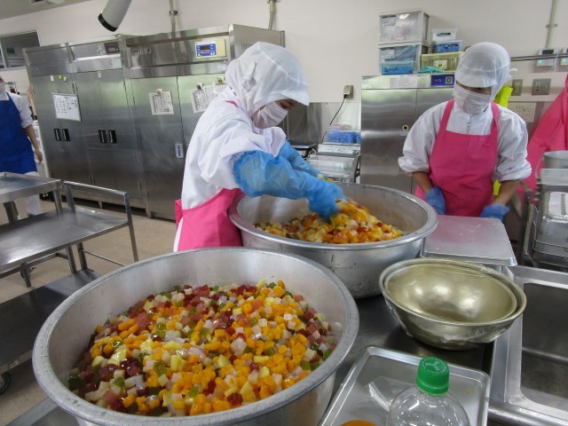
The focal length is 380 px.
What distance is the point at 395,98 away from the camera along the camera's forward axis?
133 inches

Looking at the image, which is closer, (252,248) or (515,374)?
(515,374)

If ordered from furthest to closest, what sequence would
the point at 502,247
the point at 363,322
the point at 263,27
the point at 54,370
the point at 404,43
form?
the point at 263,27 → the point at 404,43 → the point at 502,247 → the point at 363,322 → the point at 54,370

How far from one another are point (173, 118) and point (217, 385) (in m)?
4.09

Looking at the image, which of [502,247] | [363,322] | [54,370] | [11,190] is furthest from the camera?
[11,190]

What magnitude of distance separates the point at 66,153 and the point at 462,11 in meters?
5.40

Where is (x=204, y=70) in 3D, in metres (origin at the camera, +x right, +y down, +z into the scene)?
(-0.85, -1.52, 4.00)

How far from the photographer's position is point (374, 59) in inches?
153

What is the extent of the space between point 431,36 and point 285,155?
2465 millimetres

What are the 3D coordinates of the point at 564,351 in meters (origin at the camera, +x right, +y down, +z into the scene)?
(0.92, 0.45, 1.23)

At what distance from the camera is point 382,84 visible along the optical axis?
3402mm

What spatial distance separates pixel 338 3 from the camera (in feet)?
12.8

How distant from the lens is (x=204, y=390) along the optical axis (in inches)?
29.1

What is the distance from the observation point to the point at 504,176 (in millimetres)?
2021

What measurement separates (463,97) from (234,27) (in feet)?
8.48

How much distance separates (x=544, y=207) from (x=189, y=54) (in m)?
3.61

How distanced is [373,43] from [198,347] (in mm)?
3792

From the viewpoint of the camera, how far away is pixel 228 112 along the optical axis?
4.62 feet

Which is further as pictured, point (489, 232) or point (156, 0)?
point (156, 0)

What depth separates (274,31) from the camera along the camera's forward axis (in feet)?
13.8

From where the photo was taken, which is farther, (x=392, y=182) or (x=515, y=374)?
(x=392, y=182)

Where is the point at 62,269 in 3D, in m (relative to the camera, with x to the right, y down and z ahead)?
(-2.16, 0.55, 3.67)

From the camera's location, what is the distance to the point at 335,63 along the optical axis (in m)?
4.11
